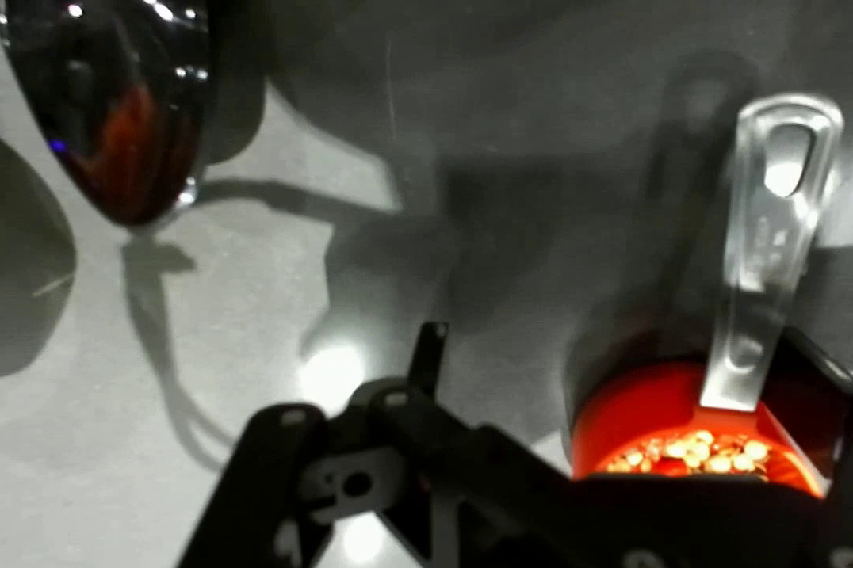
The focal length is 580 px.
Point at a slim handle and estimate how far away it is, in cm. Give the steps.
Location: (772, 215)
Endpoints: (738, 409), (795, 94)
Size in the image = √((795 - 738)² + (409 - 94)²) = 320 px
Physical size ≈ 7.8 cm
Distance from the camera = focal length · physical size / size in the image = 580 · 7.8 / 320 = 14.1 cm
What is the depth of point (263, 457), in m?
0.10
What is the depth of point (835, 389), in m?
0.13
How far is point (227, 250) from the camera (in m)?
0.17
